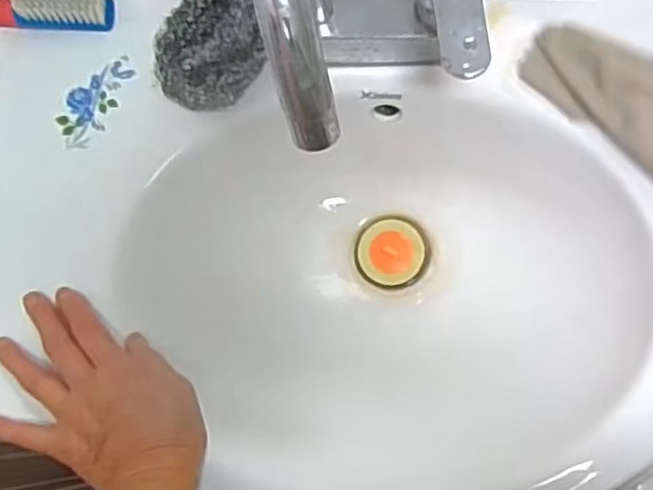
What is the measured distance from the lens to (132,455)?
455 mm

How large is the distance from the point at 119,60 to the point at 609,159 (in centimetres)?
37.4

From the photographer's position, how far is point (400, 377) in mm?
602

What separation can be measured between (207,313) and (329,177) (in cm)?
15.3

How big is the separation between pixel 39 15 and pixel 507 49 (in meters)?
0.348

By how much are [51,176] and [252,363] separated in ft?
0.674

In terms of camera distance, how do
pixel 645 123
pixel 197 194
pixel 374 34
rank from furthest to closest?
pixel 197 194 > pixel 374 34 > pixel 645 123

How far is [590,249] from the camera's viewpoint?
0.534m

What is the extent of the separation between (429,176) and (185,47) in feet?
0.727

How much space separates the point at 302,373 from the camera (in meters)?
0.597

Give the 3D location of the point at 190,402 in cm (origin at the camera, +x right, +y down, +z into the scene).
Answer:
(-9.1, 10.7, 48.3)

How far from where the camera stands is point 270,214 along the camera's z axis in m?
0.601

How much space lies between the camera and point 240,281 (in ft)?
1.938

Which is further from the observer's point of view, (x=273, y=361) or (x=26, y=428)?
(x=273, y=361)

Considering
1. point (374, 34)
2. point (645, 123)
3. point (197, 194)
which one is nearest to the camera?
point (645, 123)

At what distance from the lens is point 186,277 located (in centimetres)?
56.8

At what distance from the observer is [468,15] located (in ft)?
1.425

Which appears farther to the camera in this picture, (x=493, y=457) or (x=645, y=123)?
(x=493, y=457)

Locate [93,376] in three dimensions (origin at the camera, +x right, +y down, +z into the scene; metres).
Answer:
(-0.153, 0.088, 0.487)

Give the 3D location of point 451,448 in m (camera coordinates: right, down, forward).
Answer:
(0.104, 0.169, 0.569)

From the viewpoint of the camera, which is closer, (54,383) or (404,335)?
(54,383)

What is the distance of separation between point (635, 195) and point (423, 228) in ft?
0.629

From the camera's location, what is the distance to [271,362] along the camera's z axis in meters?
0.592
